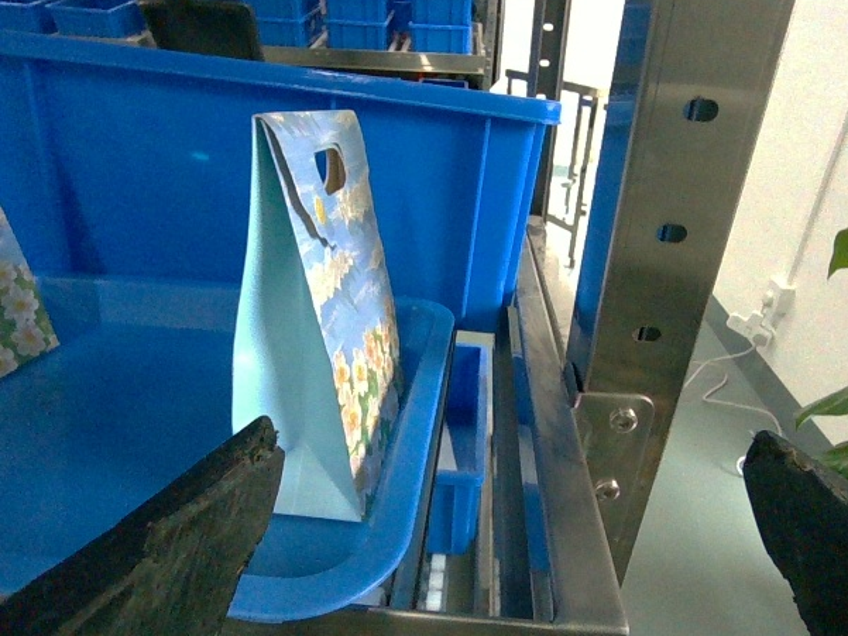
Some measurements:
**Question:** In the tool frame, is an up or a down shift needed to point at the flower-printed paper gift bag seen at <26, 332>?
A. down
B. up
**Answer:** A.

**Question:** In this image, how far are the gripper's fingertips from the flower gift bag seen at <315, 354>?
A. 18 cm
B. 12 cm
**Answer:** B.

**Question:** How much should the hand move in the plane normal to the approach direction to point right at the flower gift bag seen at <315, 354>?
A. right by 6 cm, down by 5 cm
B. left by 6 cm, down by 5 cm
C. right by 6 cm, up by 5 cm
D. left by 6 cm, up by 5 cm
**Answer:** B.

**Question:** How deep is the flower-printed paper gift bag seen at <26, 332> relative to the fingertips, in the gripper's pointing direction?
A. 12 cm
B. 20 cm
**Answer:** B.

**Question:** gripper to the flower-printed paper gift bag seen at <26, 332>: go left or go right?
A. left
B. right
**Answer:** A.

